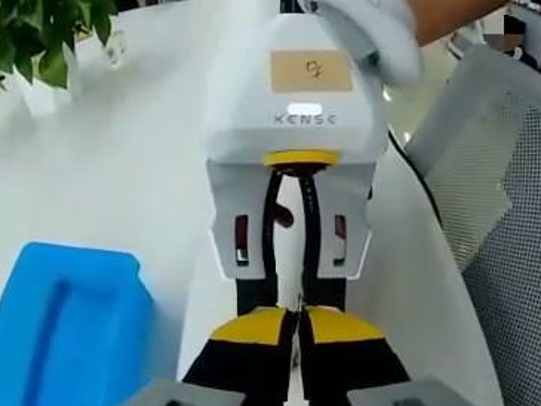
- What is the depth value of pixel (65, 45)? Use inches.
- 15.7 in
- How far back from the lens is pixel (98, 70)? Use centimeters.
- 64.4 cm
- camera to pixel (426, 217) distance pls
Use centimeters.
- 27.9 cm
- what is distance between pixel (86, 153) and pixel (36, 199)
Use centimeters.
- 10.2 cm
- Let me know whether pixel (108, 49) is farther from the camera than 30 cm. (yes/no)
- yes
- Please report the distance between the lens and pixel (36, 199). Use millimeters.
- 325 mm
